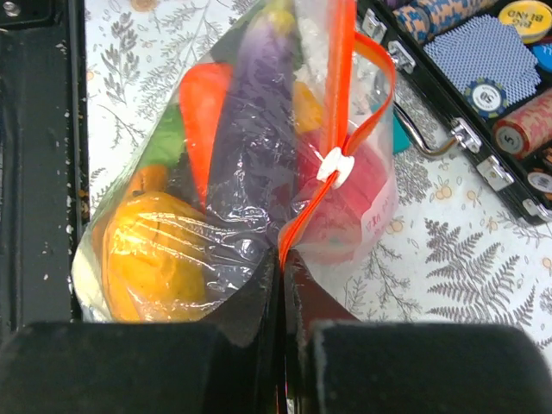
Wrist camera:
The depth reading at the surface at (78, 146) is 35.2 centimeters.
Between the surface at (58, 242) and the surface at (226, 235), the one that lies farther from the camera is the surface at (58, 242).
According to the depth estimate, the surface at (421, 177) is 34.9 centimeters from the camera.
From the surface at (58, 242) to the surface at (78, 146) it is 9.2 centimeters.
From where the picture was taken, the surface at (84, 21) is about 39.2 centimeters away.
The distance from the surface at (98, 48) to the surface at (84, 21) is 3.9 centimeters.
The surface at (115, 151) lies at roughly 35.2 centimeters from the camera.
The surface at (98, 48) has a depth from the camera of 38.3 centimeters.
